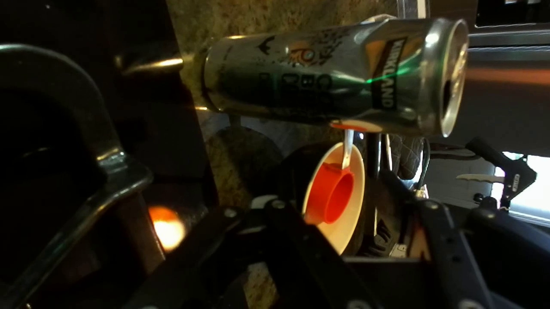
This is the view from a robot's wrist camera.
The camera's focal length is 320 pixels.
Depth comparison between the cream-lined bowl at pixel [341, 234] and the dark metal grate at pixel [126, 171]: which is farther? the cream-lined bowl
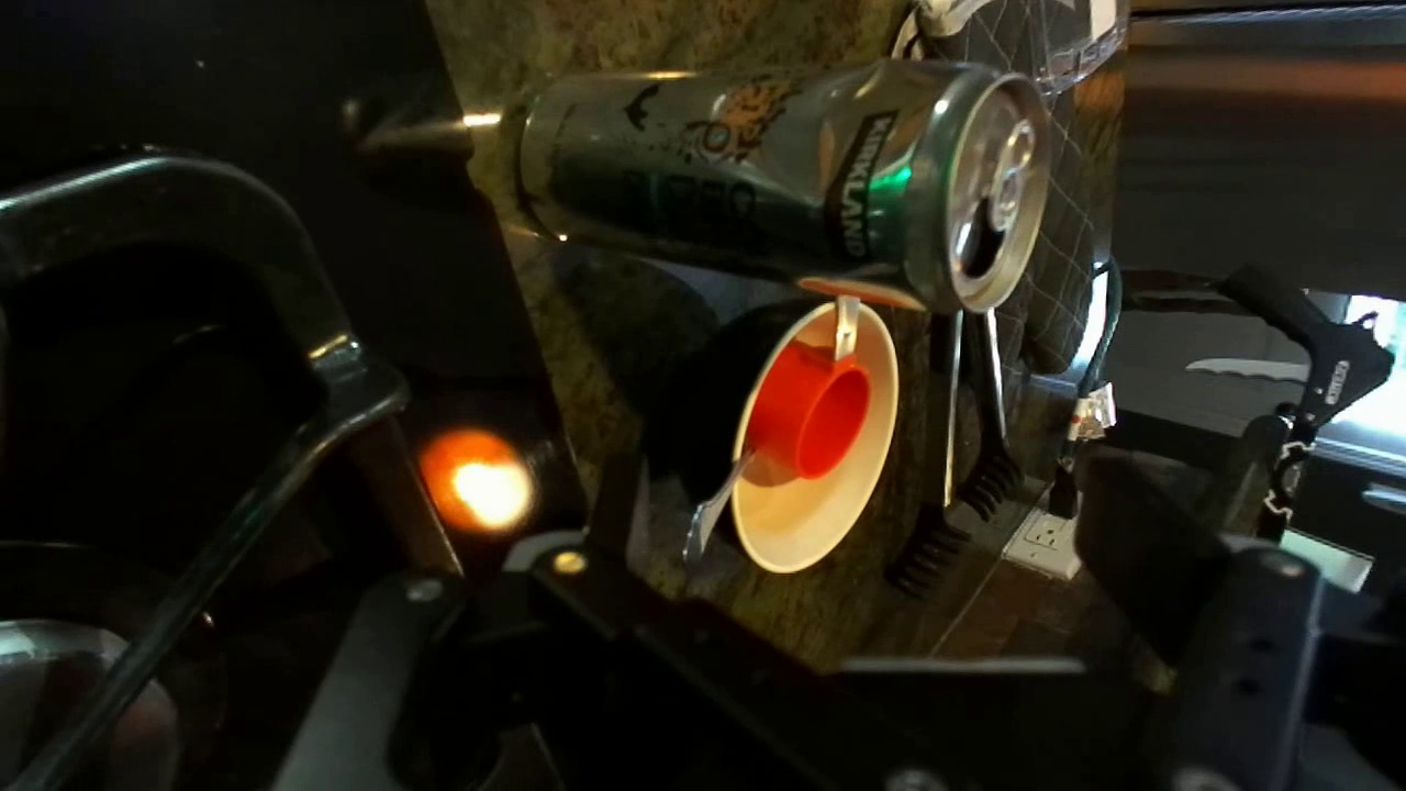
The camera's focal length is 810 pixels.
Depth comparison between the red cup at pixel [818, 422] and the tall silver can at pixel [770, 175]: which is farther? the red cup
